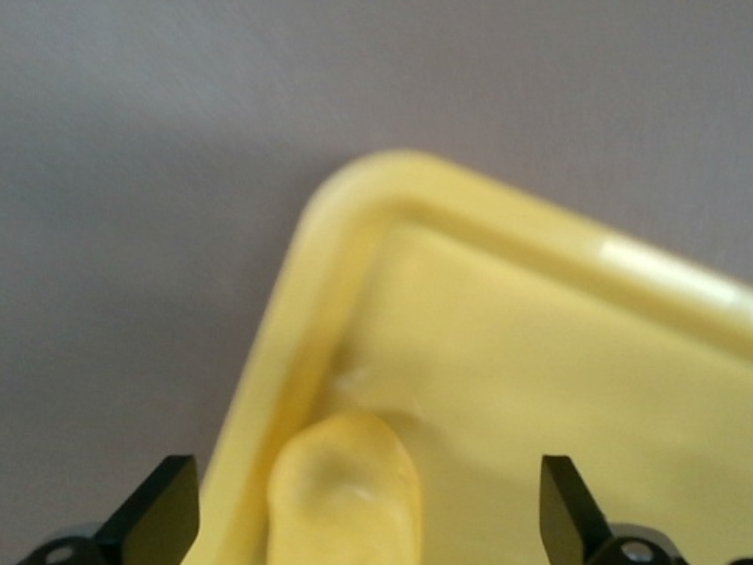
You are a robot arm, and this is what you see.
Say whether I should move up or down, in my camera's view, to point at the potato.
Camera frame says down.
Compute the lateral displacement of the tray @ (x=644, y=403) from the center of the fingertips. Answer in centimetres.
Best guess: 10.0 cm right.
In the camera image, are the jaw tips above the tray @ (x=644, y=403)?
No.
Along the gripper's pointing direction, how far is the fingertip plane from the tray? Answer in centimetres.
The tray is 5.7 cm ahead.
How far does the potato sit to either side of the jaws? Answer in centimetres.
It's 0.9 cm left.
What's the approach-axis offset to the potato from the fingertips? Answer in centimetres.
2.1 cm along the approach axis.
